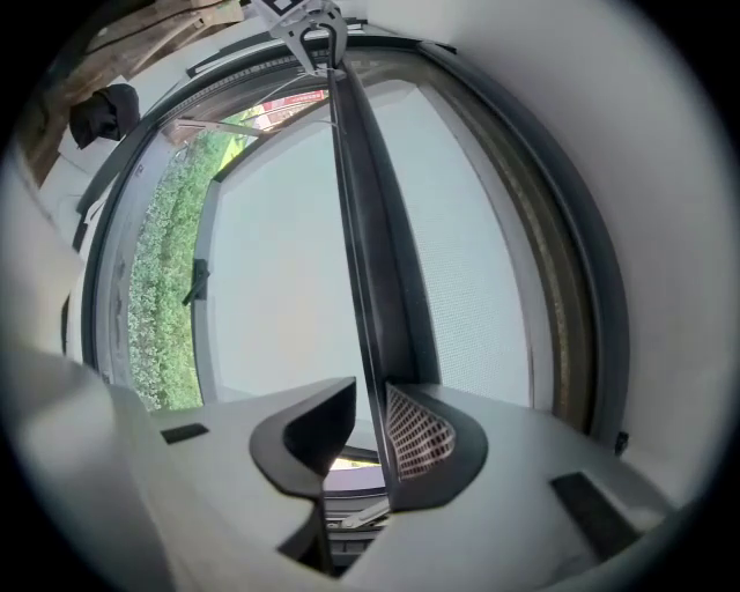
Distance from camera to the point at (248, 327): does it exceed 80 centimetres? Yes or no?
no
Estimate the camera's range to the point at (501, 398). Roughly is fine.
20 centimetres from the camera.
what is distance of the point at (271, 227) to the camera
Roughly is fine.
Approximately 35 centimetres.
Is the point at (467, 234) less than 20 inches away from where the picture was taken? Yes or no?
yes
